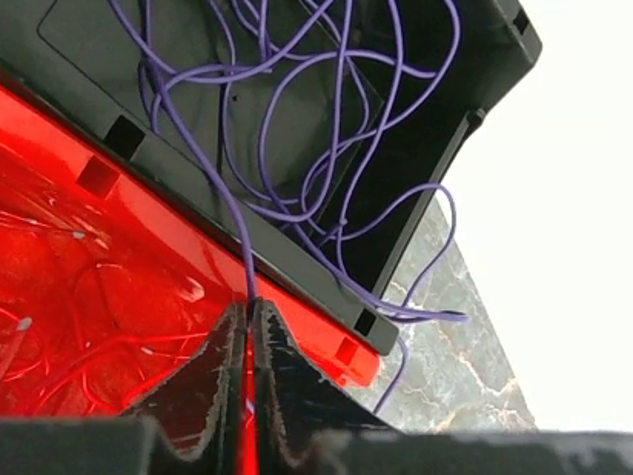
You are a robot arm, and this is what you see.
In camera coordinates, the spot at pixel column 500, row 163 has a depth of 32.0 centimetres.
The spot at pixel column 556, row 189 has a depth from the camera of 31.0 centimetres.
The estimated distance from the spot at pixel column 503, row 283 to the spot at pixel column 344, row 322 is 22.3 centimetres.
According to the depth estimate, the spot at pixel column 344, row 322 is 17.1 centimetres from the camera.
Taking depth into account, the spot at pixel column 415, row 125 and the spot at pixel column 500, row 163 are 9.0 centimetres apart.
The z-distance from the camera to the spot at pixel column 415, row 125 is 24.8 centimetres.
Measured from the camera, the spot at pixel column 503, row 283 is 36.9 centimetres away.
